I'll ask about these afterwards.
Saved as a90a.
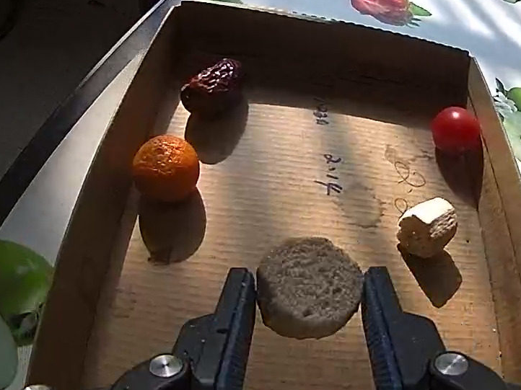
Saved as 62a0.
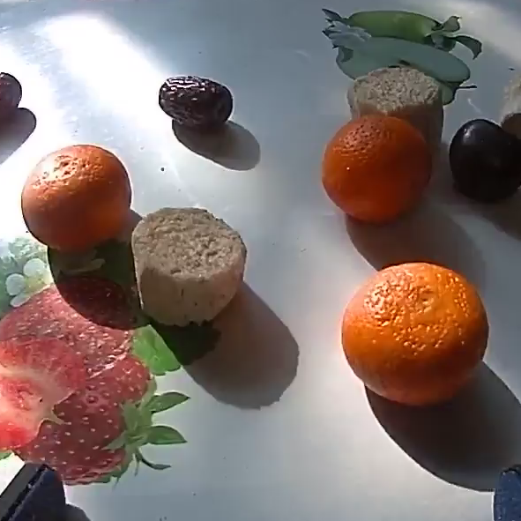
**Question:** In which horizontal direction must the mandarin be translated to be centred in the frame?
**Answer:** left

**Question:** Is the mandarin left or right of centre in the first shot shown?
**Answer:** left

